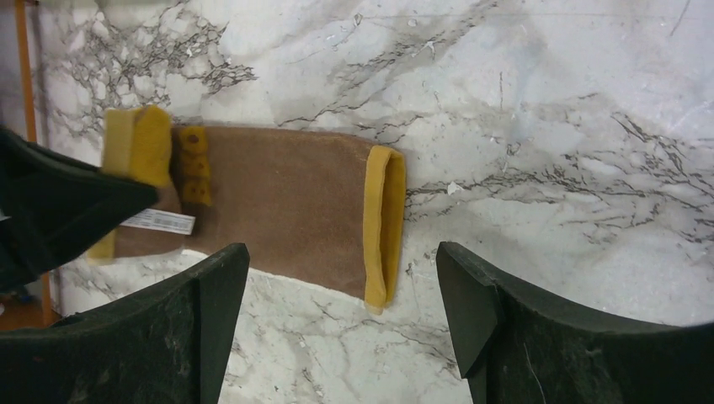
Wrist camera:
(1) Give the depth of the yellow hem located at x=383, y=223 relative to the camera. Report lengths in millimeters. A rough figure will do. Leave out the unit.
Solution: 254
(2) Report the depth value at the surface at x=56, y=186. Report lengths in millimeters. A rough figure will do. Leave out the unit.
Solution: 210
(3) Which of the surface at x=543, y=98 or the surface at x=107, y=93 is the shorter distance from the camera?
Solution: surface at x=543, y=98
(4) distance from camera to the surface at x=654, y=108 in millimeters? A rough figure will do. Leave out the unit.
Solution: 178
(5) Depth reading at the surface at x=246, y=21 in millimeters? A rough figure will do. Leave out the unit.
Solution: 302
(6) For this image, determine the depth of the surface at x=145, y=151. Report lengths in millimeters. A rough figure will do. Leave out the unit.
Solution: 263
(7) does the camera sit more than 100 mm from the surface at x=52, y=224
Solution: yes
